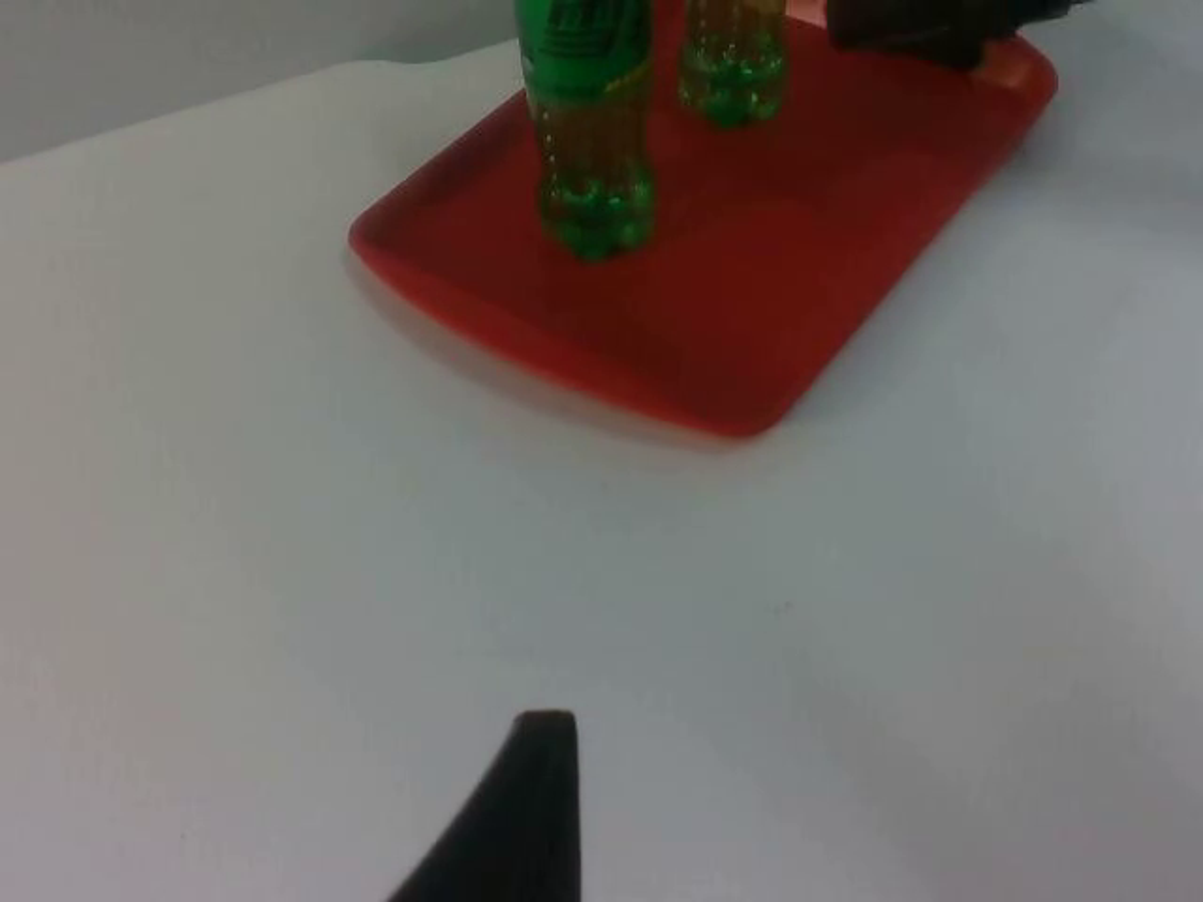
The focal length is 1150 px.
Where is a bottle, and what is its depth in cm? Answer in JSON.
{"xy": [587, 47], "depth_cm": 50.0}
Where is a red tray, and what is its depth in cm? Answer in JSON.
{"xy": [796, 217], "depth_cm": 61.4}
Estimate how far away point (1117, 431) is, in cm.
51.5
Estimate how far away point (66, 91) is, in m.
0.666
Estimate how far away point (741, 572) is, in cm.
47.4
